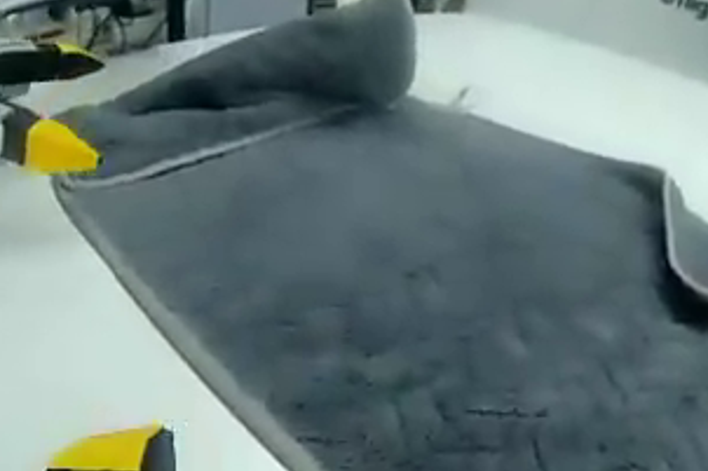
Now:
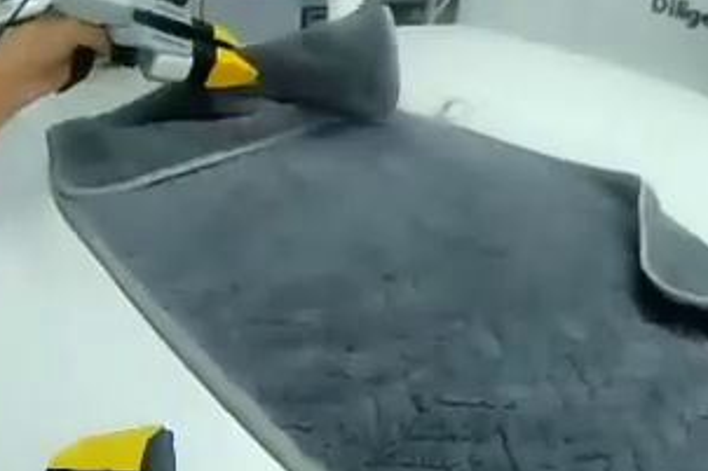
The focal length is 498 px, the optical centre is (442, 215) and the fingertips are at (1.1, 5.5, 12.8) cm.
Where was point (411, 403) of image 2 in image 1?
[436, 412]
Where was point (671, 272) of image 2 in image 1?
[699, 271]
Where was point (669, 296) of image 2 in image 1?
[699, 295]
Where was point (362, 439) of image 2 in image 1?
[385, 452]
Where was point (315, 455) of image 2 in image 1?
[334, 470]
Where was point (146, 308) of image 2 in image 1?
[150, 306]
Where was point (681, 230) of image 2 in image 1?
[706, 226]
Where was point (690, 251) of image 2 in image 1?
out of view
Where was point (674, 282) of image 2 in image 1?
[702, 280]
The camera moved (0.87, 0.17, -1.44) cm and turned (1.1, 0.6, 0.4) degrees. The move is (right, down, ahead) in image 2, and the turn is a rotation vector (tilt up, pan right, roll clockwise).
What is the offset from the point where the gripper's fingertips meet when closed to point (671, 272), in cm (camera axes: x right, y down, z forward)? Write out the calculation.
Match in image 1: (699, 271)
Lens distortion: too large to triangulate
Depth by eye ≈ 26.4 cm
Right of the camera ≈ 13.2 cm
Down from the camera ≈ 3.3 cm
Offset = (right, down, depth) − fingertips = (13.2, 3.3, 26.4) − (1.1, 5.5, 12.8) = (12.1, -2.2, 13.6) cm
Between the fingers? no
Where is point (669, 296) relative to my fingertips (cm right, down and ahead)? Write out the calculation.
Match in image 1: (699, 295)
Lens distortion: too large to triangulate
Depth by eye ≈ 24.7 cm
Right of the camera ≈ 12.2 cm
Down from the camera ≈ 4.4 cm
Offset = (right, down, depth) − fingertips = (12.2, 4.4, 24.7) − (1.1, 5.5, 12.8) = (11.1, -1.1, 11.9) cm
Between the fingers? no
